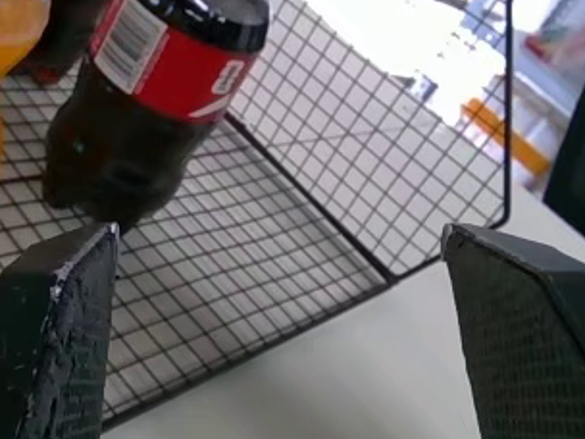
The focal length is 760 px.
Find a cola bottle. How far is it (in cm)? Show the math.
Position in the image: (179, 41)
Edge pixels: (107, 10), (243, 78)
Span in pixels = √((243 − 107)² + (78 − 10)²) = 152 px
True span ≈ 5.6 cm
Distance = focal length × true span ÷ span in pixels = 760 × 5.6 ÷ 152 = 28.0 cm
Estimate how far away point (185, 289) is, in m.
0.320
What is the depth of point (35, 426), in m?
0.065
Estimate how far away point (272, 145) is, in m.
0.462
